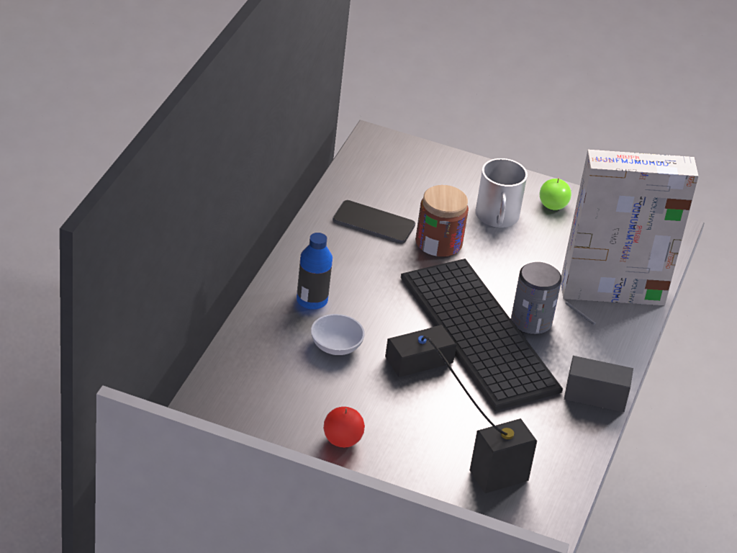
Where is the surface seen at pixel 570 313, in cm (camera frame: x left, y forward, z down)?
(-35.7, 344.7, 6.5)

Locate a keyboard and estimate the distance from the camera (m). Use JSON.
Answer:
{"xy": [481, 334], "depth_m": 3.357}

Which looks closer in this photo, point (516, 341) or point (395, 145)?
point (516, 341)

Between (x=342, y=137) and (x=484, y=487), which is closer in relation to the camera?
(x=484, y=487)

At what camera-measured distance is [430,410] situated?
127.00 inches

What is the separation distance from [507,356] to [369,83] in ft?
6.038

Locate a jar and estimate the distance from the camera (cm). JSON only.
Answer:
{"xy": [442, 220], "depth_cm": 347.2}

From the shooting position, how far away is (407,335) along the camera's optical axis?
3292 mm

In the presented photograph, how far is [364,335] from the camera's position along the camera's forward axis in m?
3.306

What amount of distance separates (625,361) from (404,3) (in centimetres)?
219.5

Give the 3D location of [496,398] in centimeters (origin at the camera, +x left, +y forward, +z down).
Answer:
(-21.3, 324.1, 20.3)

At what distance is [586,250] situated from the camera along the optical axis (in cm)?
340.3

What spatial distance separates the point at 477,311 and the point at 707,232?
1.446m

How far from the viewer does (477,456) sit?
3.088m

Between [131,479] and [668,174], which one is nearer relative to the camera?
[131,479]

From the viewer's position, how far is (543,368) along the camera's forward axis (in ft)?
10.848

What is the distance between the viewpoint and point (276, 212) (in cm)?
364.1

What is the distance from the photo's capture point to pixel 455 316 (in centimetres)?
338.6

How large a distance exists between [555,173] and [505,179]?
3.929ft
